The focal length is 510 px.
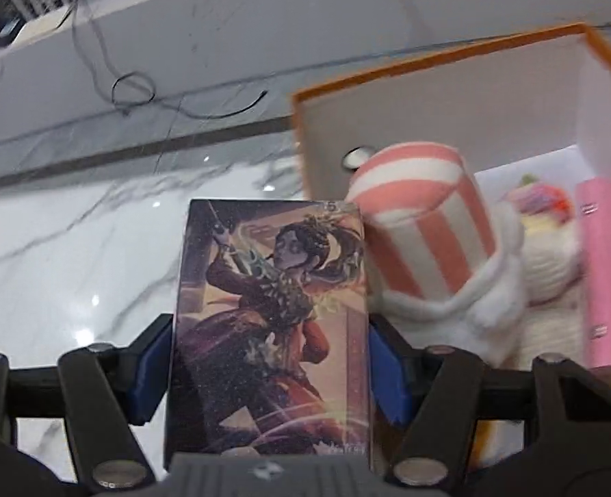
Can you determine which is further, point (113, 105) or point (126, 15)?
point (113, 105)

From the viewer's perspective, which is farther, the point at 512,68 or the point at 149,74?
the point at 149,74

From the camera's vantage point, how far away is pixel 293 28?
3.947 ft

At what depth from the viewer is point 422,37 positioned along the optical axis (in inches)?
47.27

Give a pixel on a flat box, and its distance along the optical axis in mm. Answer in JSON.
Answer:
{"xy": [274, 331], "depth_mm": 134}

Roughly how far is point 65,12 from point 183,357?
1.517 meters

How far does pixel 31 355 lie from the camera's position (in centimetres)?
39.2

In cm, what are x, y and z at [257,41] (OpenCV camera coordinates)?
(-12.0, -53.1, 123.9)

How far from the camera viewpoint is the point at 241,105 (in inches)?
49.96

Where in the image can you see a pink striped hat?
(425, 235)

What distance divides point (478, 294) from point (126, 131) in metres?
1.338

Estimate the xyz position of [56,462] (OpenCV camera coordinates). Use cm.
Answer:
(-18.0, 16.3, 32.4)

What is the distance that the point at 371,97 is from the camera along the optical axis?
322 millimetres

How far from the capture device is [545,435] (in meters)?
0.065

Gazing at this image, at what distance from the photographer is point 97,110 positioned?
1.434m

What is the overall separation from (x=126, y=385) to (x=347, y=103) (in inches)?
10.42

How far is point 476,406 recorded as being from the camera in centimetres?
8.1

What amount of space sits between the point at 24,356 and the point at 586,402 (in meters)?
0.439

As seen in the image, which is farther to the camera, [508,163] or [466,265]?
[508,163]
